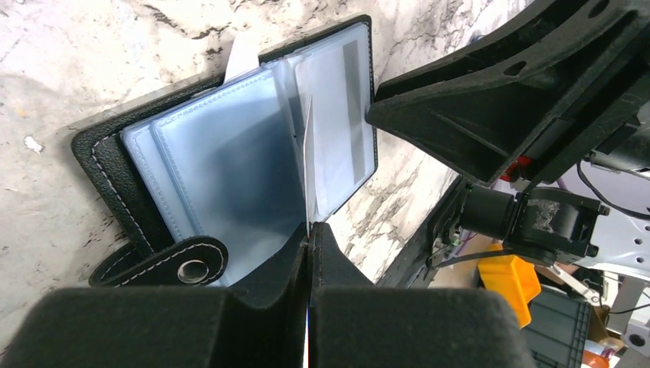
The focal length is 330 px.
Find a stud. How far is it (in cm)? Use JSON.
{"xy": [192, 269], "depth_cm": 11.4}
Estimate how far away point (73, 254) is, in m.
0.103
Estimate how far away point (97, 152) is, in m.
0.097
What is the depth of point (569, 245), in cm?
34.8
